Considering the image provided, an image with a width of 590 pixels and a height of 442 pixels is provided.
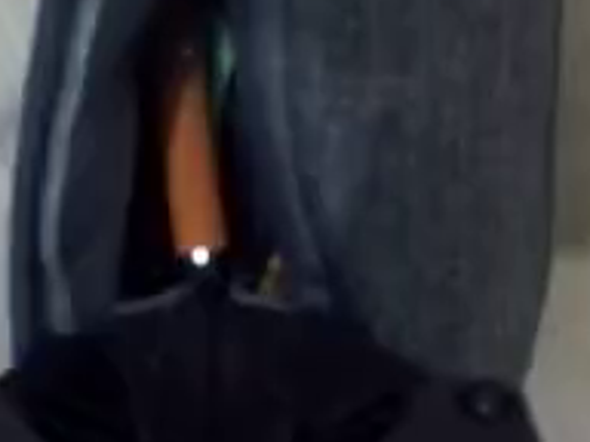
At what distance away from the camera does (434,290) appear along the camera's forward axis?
213 millimetres

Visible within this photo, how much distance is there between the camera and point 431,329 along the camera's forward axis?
0.21m

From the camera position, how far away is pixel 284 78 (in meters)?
0.17

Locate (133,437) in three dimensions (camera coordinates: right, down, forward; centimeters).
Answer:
(-2.3, 3.1, 15.9)

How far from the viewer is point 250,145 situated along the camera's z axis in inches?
7.80

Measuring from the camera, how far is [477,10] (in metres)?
0.20

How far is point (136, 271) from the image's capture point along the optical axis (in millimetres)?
195

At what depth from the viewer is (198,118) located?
0.20 m

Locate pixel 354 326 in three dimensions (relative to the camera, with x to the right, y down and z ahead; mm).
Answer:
(9, 17, 176)

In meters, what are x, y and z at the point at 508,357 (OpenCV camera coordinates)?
(0.039, 0.026, 0.213)

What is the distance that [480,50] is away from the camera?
0.20m

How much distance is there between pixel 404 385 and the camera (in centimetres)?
16.7
